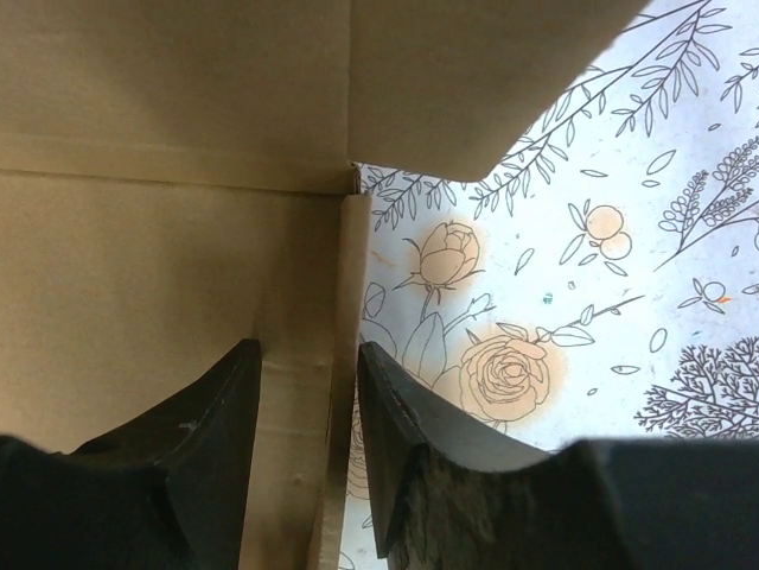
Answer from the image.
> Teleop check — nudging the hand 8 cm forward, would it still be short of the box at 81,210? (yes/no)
no
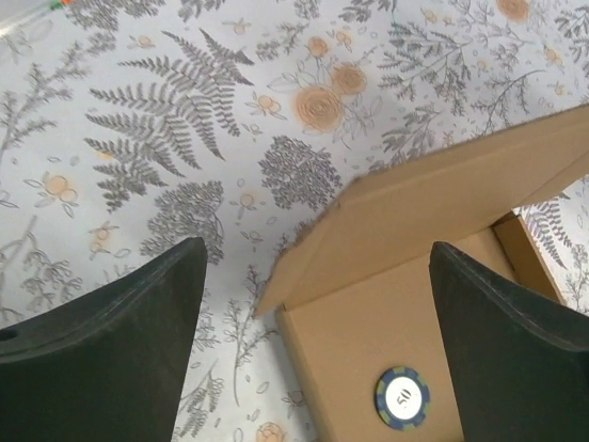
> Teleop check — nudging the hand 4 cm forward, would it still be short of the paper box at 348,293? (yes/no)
yes
